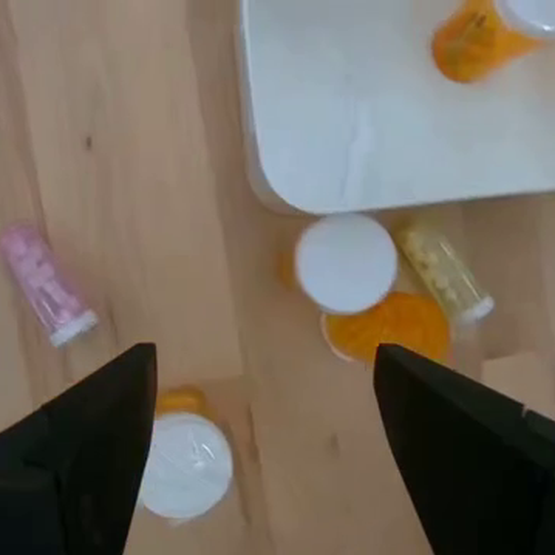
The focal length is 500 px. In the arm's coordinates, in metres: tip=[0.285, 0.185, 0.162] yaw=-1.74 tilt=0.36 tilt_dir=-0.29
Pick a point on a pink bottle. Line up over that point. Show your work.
Pink bottle: at (47, 286)
Going straight down, the gripper lands at: (233, 310)
Error right in the picture ~ -0.097 m
Error up in the picture ~ 0.014 m
Picture right, in the arm's axes = (cos(yaw), sin(yaw)) = (cos(-1.74), sin(-1.74)) = (-0.168, -0.986)
Picture up, in the arm's axes = (-sin(yaw), cos(yaw)) = (0.986, -0.168)
Move = error right * picture right + error up * picture up = -0.097 * (-0.168, -0.986) + 0.014 * (0.986, -0.168) = (0.030, 0.093) m
New position = tip + move = (0.285, 0.185) + (0.030, 0.093) = (0.315, 0.278) m
Length of the move = sqrt(0.030**2 + 0.093**2) = 0.098 m
Lined up to begin with (within 0.02 m)? 0.098 >= 0.02, so no
